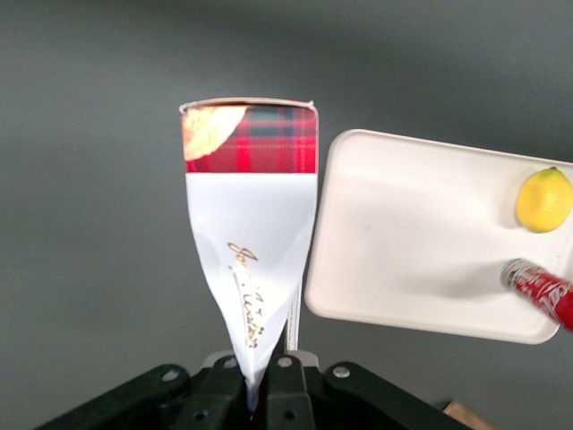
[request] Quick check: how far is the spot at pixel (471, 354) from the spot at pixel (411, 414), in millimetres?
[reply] 518
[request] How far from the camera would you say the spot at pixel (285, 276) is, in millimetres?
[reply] 114
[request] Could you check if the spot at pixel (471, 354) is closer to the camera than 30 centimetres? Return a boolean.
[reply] False
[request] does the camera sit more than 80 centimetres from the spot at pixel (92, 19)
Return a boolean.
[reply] False
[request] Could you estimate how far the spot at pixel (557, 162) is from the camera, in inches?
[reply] 18.0
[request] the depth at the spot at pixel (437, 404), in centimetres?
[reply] 54.0
